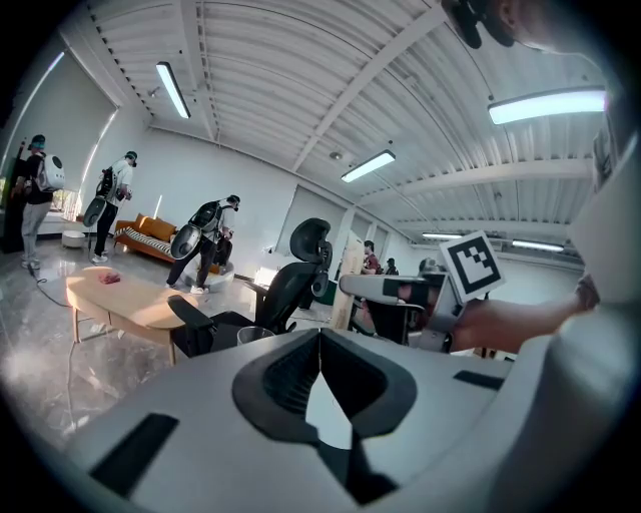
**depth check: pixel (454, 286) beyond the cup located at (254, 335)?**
no

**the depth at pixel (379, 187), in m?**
about 3.080 m

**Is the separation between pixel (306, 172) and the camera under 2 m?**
no

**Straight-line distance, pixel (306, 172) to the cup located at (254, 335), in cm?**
about 368.5 cm

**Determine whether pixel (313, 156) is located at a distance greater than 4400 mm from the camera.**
no

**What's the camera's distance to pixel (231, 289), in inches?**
about 99.8 in

